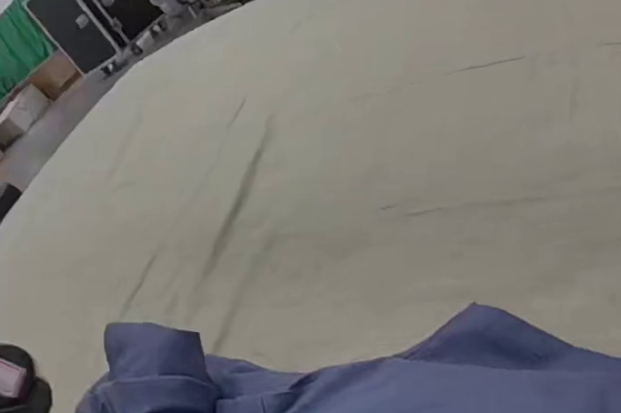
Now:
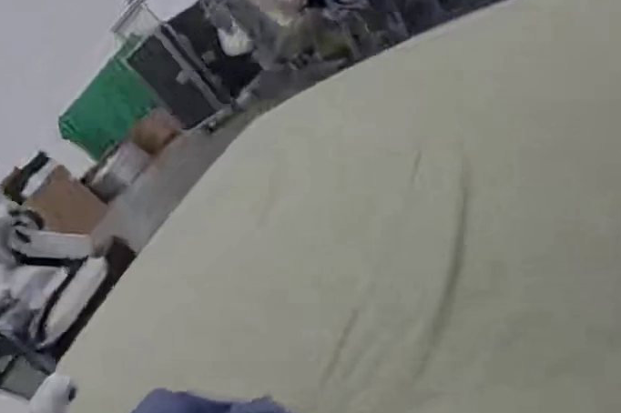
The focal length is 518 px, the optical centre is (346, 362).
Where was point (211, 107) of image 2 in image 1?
[111, 50]
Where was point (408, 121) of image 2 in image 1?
[246, 69]
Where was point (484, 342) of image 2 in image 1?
[243, 258]
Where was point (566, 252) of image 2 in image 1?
[323, 180]
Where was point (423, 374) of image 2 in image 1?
[196, 286]
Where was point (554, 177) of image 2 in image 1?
[336, 116]
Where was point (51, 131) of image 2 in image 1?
out of view
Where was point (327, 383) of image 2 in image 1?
[130, 300]
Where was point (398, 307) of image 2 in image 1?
[191, 233]
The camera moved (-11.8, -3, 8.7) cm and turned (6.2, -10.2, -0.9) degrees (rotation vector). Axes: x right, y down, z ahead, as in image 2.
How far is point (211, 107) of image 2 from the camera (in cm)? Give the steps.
In image 1: (111, 50)
Lens distortion: too large to triangulate
Depth by eye ≈ 488.8 cm
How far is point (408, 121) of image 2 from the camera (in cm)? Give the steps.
In image 1: (246, 69)
Lens distortion: too large to triangulate
Depth by eye ≈ 77.3 cm
